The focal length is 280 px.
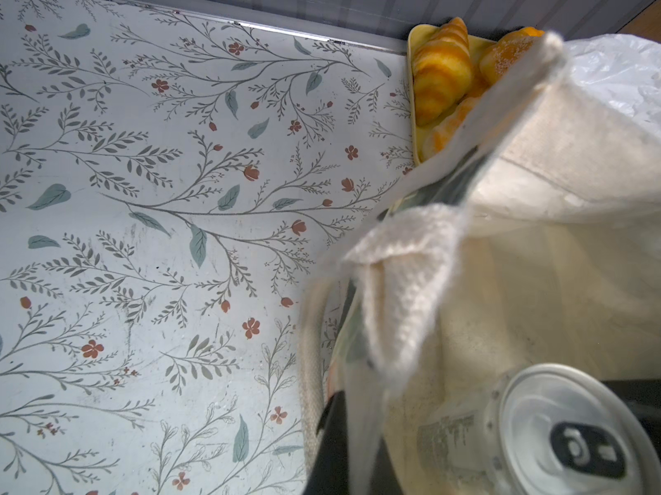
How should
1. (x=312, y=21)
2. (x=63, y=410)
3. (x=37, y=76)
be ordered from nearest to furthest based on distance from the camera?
(x=63, y=410) < (x=37, y=76) < (x=312, y=21)

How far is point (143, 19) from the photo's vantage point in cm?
32.0

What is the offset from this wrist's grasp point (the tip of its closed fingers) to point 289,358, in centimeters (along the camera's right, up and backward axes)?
(-4.5, -5.0, -17.9)

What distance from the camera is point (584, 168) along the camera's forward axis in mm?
98

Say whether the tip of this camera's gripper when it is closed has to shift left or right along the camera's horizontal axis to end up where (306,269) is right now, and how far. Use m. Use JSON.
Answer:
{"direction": "left", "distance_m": 0.030}

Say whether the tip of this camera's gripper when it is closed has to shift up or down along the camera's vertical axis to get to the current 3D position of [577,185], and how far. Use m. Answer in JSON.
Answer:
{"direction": "up", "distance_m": 0.075}

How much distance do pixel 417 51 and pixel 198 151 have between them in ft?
0.94

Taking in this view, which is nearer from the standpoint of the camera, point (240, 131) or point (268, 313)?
point (268, 313)

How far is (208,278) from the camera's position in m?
0.28

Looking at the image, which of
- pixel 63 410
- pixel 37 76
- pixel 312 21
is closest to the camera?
pixel 63 410

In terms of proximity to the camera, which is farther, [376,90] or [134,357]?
[376,90]

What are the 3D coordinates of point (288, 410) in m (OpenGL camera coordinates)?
(-0.038, -0.143, -0.264)

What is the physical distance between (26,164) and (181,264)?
0.519ft

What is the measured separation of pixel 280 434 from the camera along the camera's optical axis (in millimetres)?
258

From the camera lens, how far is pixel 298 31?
355 mm

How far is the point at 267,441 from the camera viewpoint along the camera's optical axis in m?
0.26

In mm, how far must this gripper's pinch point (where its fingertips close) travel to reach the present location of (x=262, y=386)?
197

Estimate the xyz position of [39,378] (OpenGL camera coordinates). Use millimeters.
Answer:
(-233, -99, -241)

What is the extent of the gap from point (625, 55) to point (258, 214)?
357 millimetres

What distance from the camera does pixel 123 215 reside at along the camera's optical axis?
0.28 meters

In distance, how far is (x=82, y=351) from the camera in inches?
9.80

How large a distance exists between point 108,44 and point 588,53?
0.46m

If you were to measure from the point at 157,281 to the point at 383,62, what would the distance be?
36.1 cm

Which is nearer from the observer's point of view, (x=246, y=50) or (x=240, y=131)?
(x=240, y=131)

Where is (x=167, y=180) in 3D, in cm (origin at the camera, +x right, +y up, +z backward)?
(-16.1, 6.3, -28.8)

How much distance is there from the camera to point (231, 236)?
0.29 meters

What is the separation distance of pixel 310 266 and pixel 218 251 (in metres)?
0.09
